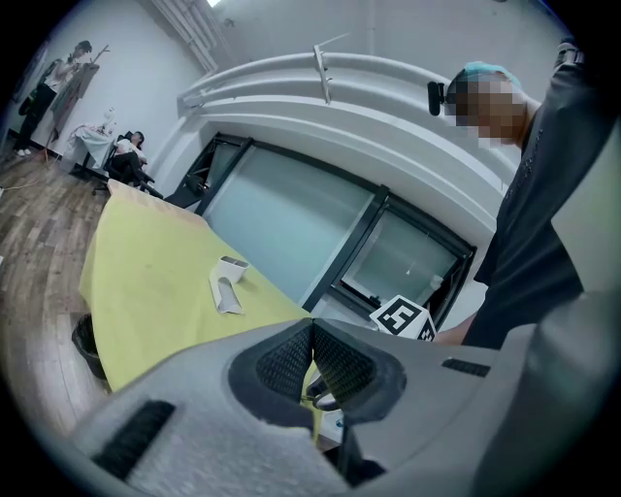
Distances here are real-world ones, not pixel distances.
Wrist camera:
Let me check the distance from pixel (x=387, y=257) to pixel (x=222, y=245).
1303 millimetres
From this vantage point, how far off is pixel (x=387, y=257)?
1195 millimetres
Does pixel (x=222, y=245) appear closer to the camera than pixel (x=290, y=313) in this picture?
no
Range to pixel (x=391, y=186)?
1012 millimetres
